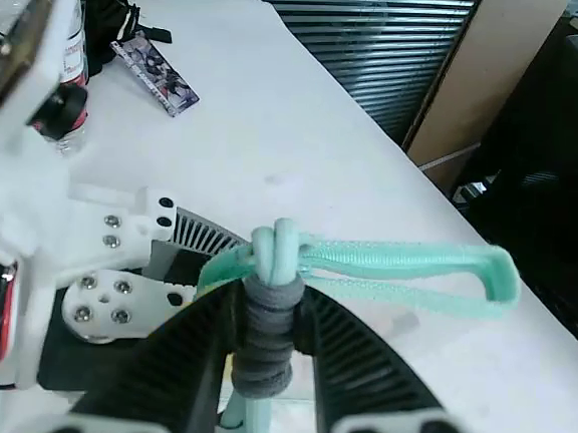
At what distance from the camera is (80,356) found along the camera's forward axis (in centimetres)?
15.9

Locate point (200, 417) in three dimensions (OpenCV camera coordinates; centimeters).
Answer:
(-1.7, 3.8, 8.5)

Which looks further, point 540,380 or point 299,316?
point 540,380

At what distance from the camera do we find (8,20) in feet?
1.051

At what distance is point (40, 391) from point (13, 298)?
183mm

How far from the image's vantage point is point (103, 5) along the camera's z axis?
43.8 cm

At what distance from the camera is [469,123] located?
1.280 metres

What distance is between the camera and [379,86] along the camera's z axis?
1144 mm

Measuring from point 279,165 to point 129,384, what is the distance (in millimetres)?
431

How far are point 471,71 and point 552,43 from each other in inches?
15.39

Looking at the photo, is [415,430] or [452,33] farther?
[452,33]

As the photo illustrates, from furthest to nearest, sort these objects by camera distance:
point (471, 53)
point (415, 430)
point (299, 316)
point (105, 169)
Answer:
point (471, 53)
point (105, 169)
point (299, 316)
point (415, 430)

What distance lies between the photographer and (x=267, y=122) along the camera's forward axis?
548mm

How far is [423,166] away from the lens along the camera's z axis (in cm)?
130.2

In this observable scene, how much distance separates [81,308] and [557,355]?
46.5cm

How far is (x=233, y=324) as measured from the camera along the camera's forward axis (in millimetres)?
115

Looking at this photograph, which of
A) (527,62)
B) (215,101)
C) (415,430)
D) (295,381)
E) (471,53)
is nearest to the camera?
(415,430)

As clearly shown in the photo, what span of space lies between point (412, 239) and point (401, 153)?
0.143m

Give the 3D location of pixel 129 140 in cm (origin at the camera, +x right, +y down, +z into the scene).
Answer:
(-16.1, -7.7, 46.0)

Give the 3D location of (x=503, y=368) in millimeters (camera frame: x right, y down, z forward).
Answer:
(201, 142, 425)

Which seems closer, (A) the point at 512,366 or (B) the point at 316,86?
(A) the point at 512,366

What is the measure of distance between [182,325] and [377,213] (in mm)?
418

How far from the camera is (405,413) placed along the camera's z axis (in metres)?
0.081
